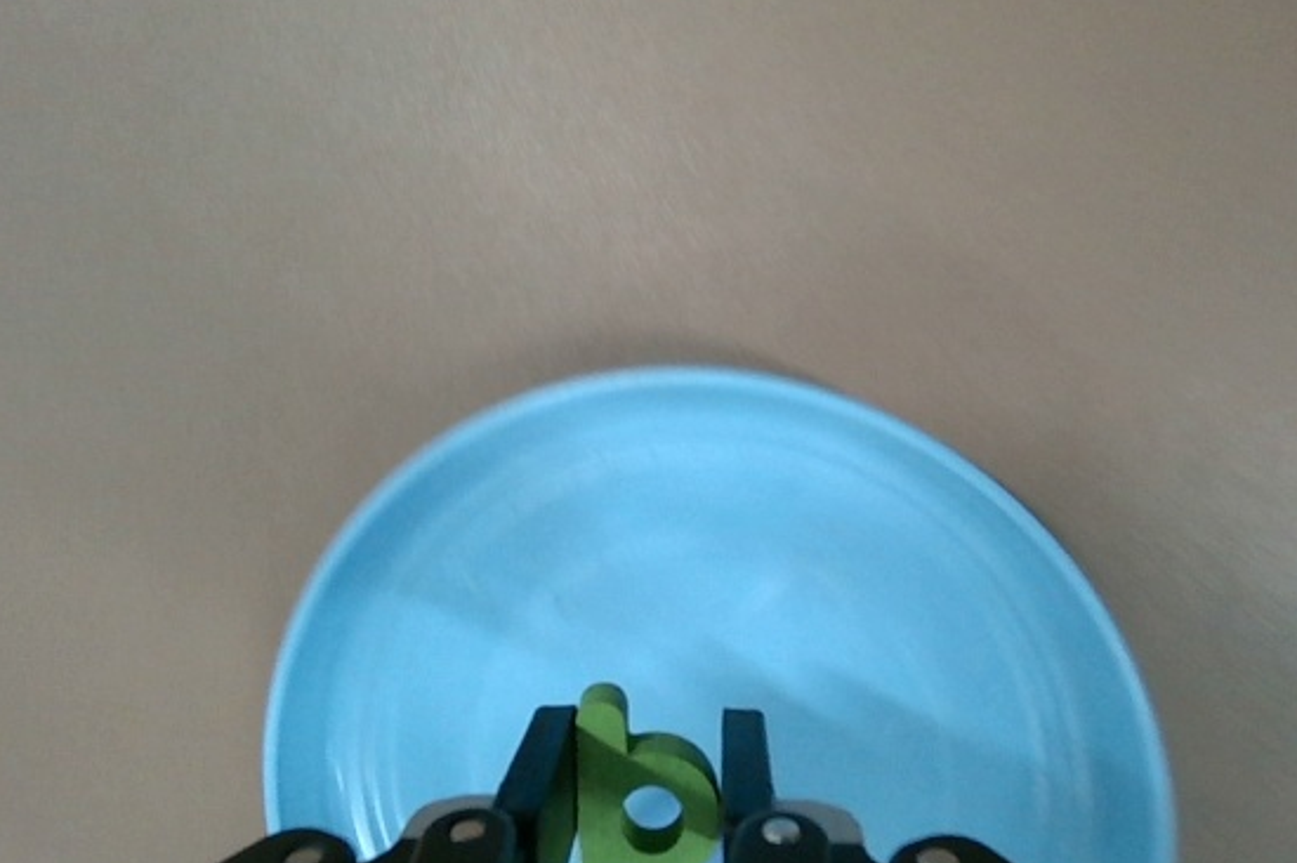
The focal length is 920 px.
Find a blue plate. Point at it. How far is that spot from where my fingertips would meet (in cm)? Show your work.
Where the fingertips would meet: at (645, 796), depth ≈ 16.4 cm
Blue plate: at (708, 541), depth ≈ 20.9 cm
Ahead = object depth - fingertip depth = 20.9 - 16.4 = 4.5 cm
Right of the fingertips ≈ 1.2 cm
Down from the fingertips ≈ -4.2 cm
Straight-line distance = sqrt(ahead^2 + right^2 + down^2) = sqrt(4.5^2 + 1.2^2 + (-4.2)^2) = 6.3 cm
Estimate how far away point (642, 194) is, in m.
0.21
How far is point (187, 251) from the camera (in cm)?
22.6
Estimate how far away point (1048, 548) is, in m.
0.18
